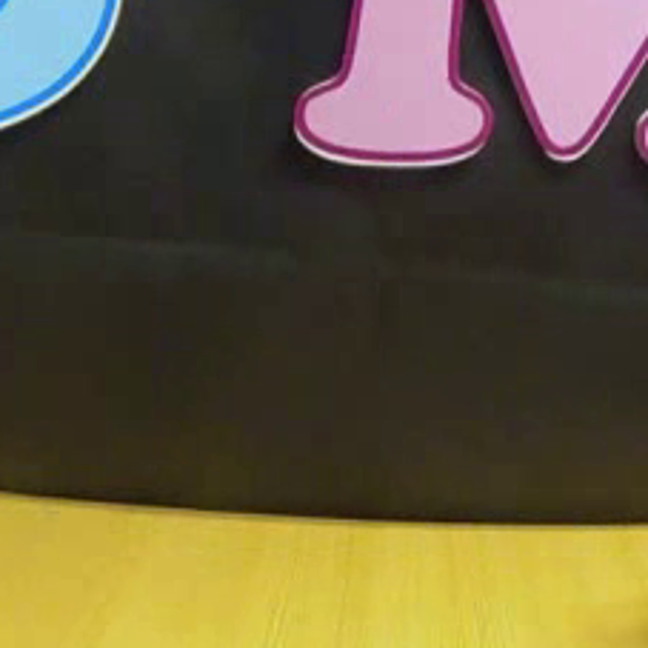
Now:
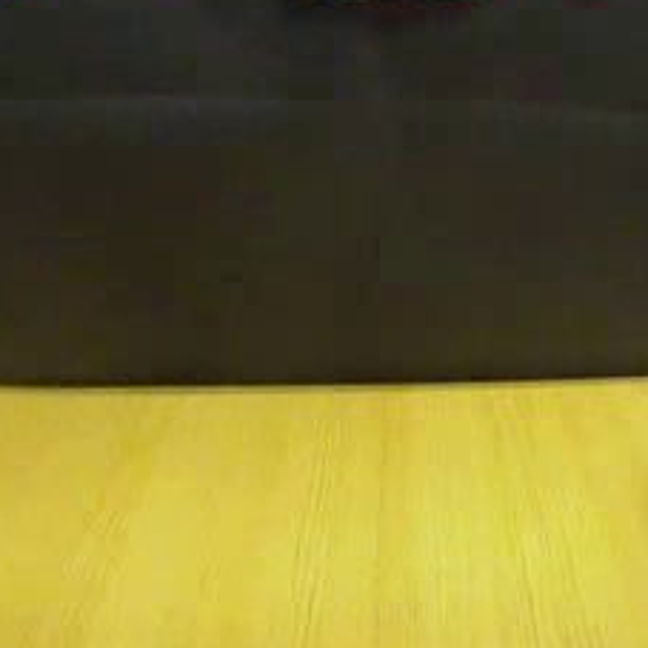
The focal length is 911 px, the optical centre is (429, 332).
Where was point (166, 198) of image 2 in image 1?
[160, 331]
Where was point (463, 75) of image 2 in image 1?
[441, 240]
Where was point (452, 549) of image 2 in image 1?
out of view
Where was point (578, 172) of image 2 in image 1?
[539, 329]
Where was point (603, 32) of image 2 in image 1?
[571, 206]
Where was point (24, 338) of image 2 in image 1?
[16, 447]
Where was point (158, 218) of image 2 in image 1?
[150, 349]
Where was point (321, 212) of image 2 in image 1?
[300, 354]
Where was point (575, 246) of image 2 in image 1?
[533, 397]
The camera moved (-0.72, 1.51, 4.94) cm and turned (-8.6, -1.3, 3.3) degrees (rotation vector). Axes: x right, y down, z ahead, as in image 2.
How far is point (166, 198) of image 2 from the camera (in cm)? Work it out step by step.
In image 1: (160, 331)
Lens distortion: too large to triangulate
Depth ≈ 55.7 cm
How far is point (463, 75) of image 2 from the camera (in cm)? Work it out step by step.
In image 1: (441, 240)
Lens distortion: too large to triangulate
Depth ≈ 52.2 cm
